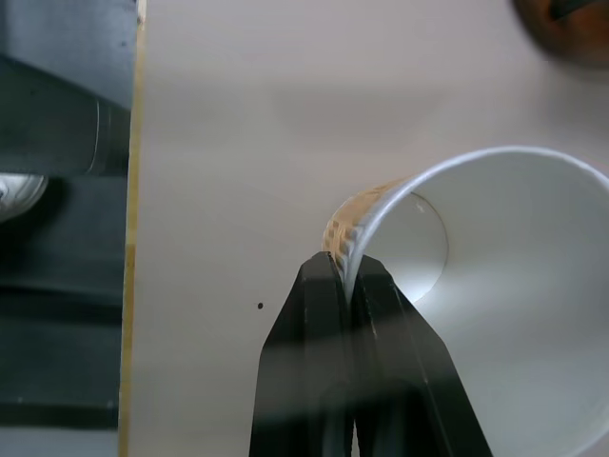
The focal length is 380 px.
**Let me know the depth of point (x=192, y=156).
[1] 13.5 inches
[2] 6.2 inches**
2

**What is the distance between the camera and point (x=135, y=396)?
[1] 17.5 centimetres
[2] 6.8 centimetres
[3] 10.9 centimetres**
1

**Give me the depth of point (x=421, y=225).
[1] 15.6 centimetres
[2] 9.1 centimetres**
1

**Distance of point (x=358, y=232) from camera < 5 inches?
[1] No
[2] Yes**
2

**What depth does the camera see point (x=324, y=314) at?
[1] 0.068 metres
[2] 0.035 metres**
1

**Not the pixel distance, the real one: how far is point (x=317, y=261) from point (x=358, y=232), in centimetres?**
1.1 centimetres

